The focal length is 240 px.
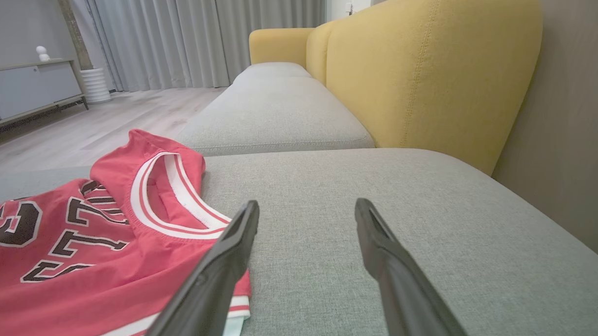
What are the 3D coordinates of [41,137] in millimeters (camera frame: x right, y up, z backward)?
(-1907, 232, -1770)

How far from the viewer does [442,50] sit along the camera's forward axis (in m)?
0.51

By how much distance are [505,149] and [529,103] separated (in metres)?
0.12

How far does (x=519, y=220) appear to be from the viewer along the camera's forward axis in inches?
10.68

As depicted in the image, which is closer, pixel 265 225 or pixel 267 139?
pixel 265 225

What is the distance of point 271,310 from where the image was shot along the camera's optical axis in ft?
0.59

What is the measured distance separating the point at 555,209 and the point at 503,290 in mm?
479

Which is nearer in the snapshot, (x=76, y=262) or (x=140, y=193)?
(x=76, y=262)

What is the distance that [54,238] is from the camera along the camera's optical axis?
0.22 meters

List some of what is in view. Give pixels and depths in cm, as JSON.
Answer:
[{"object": "yellow backrest", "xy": [420, 66], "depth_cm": 53.2}]

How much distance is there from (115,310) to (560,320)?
0.34 meters

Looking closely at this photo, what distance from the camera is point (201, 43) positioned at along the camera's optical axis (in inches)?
128.56

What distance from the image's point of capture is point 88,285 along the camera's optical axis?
18.6 centimetres

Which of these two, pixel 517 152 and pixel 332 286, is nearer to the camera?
pixel 332 286

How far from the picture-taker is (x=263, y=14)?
126.29 inches

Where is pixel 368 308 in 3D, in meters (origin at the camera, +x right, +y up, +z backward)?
(0.055, -0.111, -0.181)

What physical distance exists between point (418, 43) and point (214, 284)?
617 millimetres

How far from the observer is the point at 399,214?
278mm
